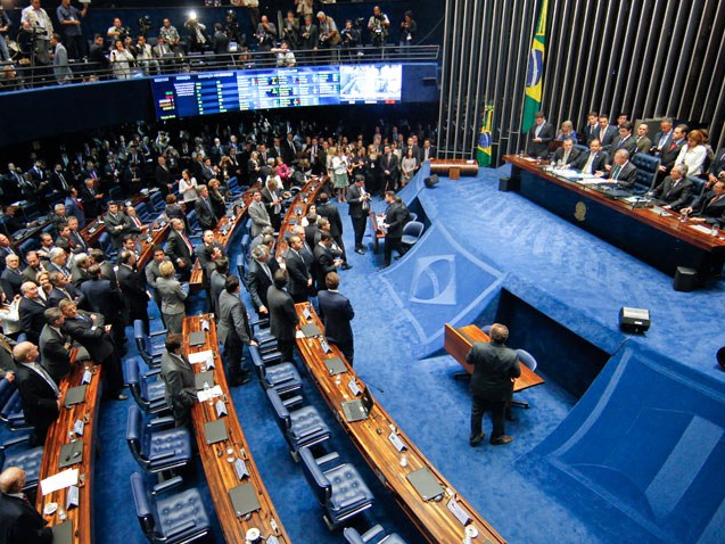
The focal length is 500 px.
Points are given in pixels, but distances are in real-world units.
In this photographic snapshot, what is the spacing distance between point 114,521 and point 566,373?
568 centimetres

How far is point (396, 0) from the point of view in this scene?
1752 centimetres

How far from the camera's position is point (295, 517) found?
5138 mm

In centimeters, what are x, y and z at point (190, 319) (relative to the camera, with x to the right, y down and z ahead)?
(-256, 70, 726)

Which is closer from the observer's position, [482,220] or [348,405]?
[348,405]

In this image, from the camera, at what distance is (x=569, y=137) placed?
10.3m

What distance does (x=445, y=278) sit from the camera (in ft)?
29.0

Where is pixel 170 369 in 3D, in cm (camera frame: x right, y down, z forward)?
(-200, 101, 506)

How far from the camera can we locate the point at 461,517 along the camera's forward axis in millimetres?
4237

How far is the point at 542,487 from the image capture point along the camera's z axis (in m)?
5.51

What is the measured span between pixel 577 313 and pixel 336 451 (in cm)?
345

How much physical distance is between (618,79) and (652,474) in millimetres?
9168

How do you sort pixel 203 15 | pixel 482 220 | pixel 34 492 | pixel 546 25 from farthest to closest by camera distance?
pixel 203 15 → pixel 546 25 → pixel 482 220 → pixel 34 492

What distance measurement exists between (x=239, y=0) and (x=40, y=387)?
1530 centimetres

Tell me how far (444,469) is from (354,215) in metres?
6.62

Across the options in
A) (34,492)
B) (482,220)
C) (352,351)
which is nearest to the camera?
(34,492)

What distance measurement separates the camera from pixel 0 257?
8503mm

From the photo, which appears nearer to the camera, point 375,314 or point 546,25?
point 375,314

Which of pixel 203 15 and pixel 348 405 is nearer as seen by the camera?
pixel 348 405

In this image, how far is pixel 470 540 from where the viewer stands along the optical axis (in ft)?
13.3

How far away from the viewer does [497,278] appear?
7.79m

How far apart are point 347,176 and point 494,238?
21.3 feet

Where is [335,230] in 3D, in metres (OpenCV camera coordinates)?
(-0.59, -0.88, 10.51)
